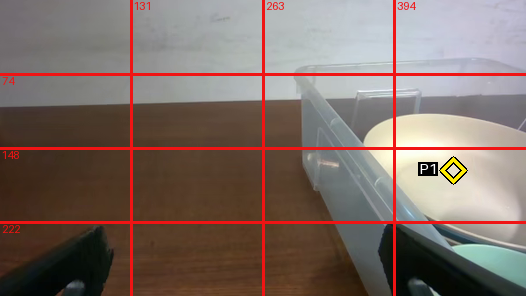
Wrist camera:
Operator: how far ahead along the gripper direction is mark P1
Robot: around 8.9 inches
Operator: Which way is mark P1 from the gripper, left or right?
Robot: right
